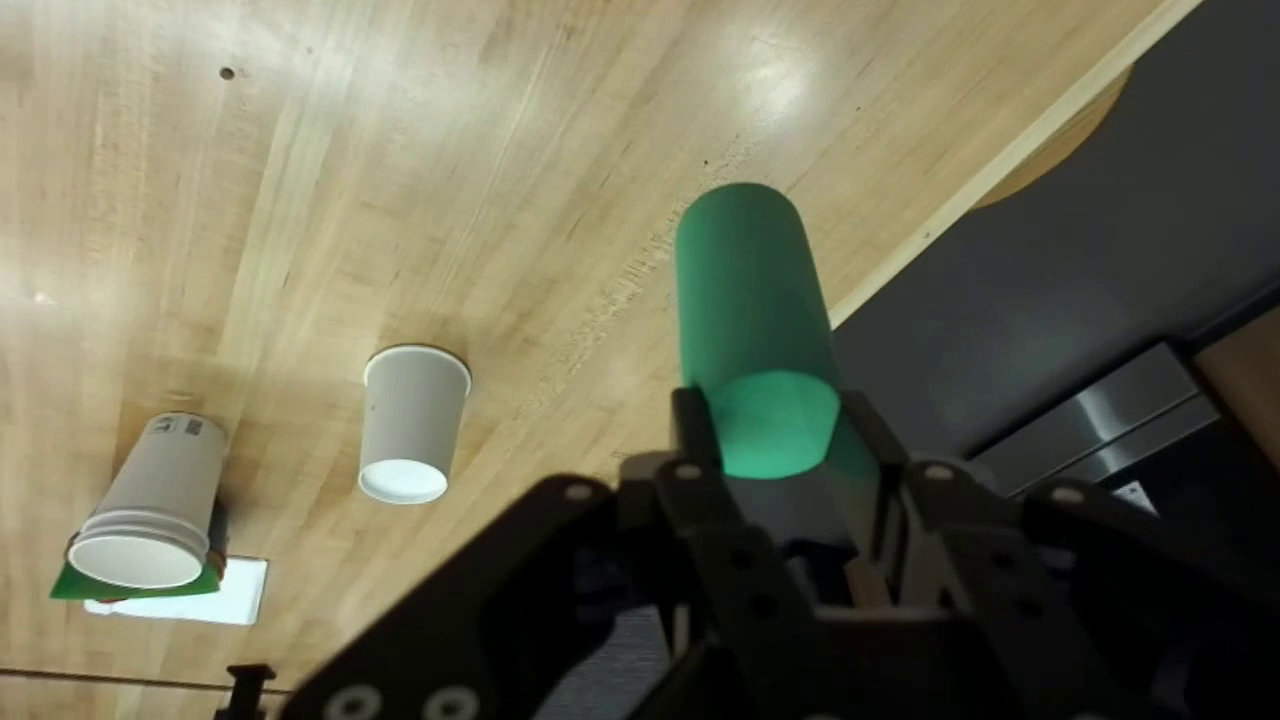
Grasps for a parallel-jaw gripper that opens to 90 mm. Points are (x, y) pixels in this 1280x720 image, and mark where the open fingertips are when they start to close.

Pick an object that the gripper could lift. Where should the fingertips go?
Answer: [[346, 434], [468, 449]]

